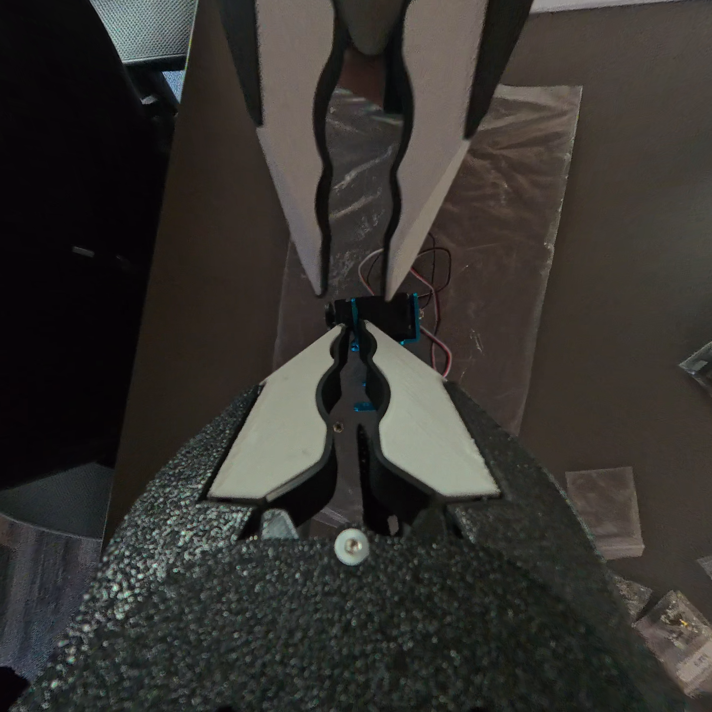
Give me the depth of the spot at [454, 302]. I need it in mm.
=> 202
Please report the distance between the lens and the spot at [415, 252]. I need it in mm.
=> 125
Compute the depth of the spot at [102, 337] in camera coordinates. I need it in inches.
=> 10.4
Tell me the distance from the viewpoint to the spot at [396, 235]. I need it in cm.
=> 11.6
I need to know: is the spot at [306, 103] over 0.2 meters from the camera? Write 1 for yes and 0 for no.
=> 0
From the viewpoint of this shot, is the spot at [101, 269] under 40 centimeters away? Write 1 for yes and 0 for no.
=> 1
